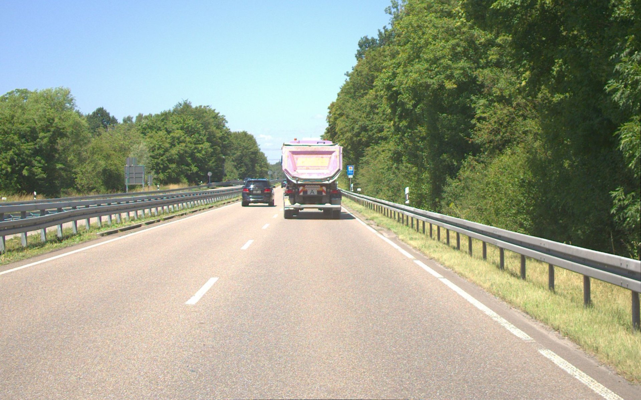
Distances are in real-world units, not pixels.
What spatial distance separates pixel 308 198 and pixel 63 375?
38413 mm

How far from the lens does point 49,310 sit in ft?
45.0

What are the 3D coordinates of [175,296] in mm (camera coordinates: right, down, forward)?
(-1927, 1359, 15466)

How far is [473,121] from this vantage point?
1860 inches

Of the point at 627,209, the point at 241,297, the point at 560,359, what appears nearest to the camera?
the point at 560,359

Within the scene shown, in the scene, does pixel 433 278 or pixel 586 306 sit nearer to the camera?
pixel 586 306

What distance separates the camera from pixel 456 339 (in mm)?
11534

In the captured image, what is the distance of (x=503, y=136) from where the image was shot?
44.9m

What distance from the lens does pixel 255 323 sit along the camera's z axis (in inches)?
501

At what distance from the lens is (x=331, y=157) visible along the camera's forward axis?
154 feet

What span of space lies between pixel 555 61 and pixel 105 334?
1743 centimetres

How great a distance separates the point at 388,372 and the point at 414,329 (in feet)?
9.45

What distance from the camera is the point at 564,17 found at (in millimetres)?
25571

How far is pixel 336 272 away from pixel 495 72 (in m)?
27.5

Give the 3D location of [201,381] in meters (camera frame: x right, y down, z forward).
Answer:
(-0.91, 1.44, 8.91)

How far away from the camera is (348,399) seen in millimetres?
8268

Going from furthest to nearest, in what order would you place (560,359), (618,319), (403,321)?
1. (403,321)
2. (618,319)
3. (560,359)

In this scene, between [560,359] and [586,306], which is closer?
[560,359]

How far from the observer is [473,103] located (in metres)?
47.0

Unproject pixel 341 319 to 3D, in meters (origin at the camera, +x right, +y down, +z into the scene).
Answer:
(0.26, 1.40, 13.03)

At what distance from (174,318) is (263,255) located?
1090cm

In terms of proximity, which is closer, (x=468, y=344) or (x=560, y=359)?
(x=560, y=359)

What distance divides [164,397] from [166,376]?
106 centimetres
